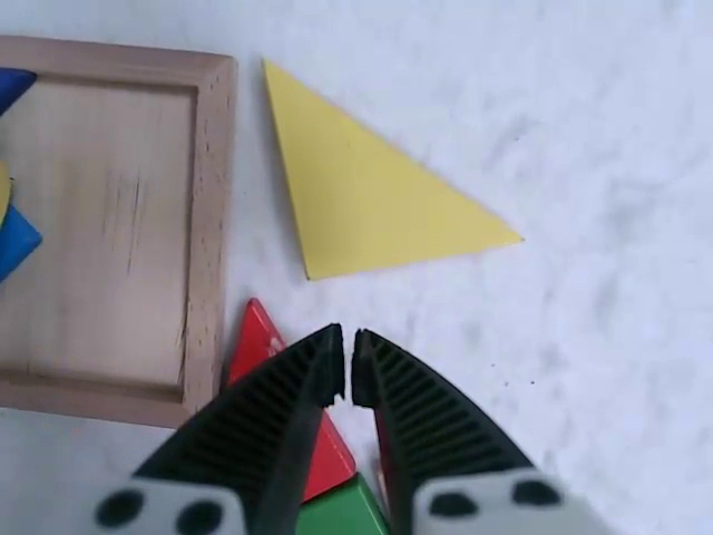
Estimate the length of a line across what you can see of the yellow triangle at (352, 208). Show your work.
Actual size ≈ 4.8 cm
Opposite edges: (307, 275), (394, 148)
Apparent size = √((394 − 307)² + (275 − 148)²) = 154 px
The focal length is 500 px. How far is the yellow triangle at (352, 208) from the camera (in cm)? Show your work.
Distance from the camera = focal length × actual size / apparent size = 500 × 4.8 / 154 = 15.6 cm
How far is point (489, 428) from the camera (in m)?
0.093
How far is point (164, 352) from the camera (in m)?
0.172
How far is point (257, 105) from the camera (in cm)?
16.1
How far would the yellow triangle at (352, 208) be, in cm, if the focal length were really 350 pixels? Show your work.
Distance from the camera = focal length × actual size / apparent size = 350 × 4.8 / 154 = 10.9 cm
